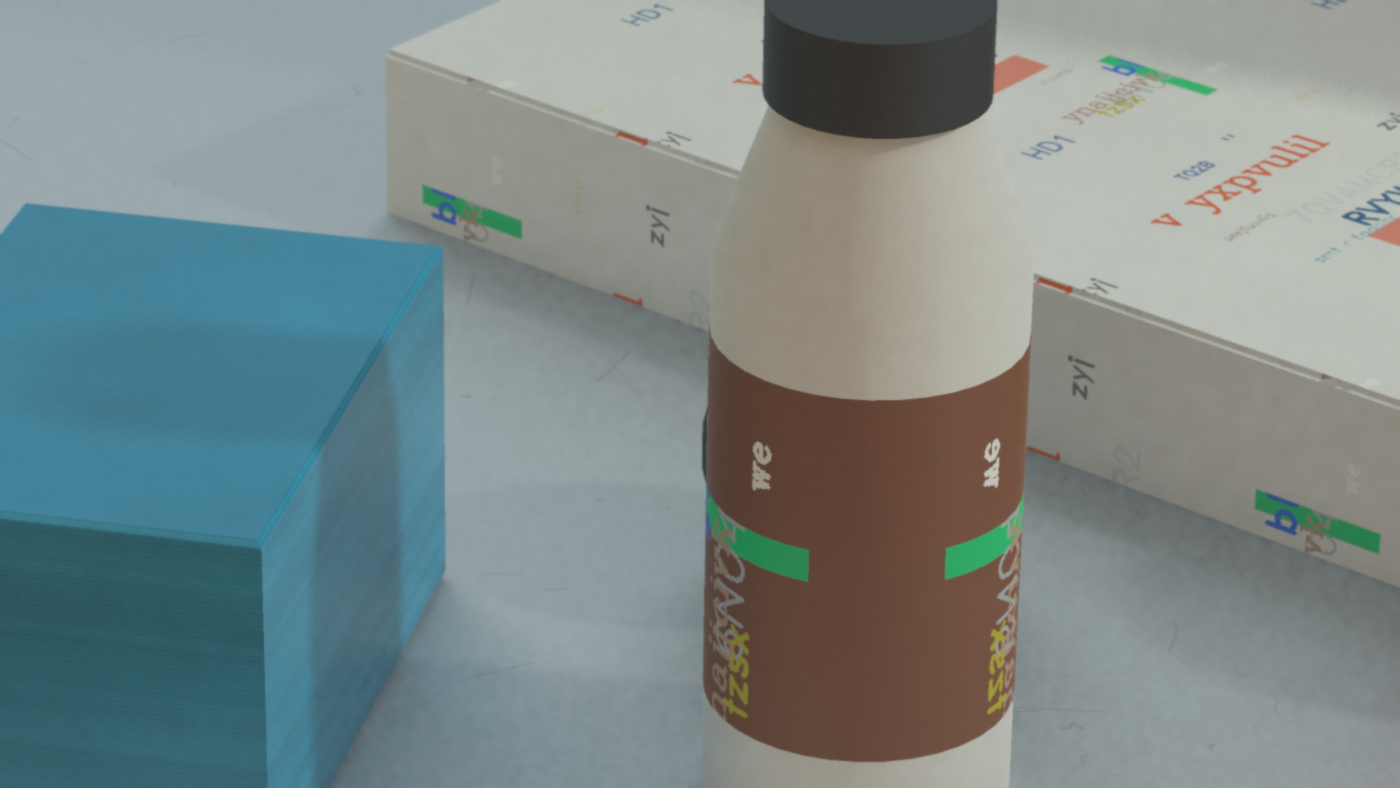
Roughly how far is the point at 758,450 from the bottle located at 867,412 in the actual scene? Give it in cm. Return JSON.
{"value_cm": 1.7}
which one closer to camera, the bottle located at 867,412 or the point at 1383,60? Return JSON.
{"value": "bottle located at 867,412"}
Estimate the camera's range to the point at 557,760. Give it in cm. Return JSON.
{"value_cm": 73.1}
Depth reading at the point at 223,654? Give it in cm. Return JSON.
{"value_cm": 68.1}
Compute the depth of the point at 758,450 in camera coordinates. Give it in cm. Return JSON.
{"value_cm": 68.8}
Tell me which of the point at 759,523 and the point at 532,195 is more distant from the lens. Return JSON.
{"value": "point at 532,195"}
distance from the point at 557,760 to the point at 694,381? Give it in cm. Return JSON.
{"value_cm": 12.0}
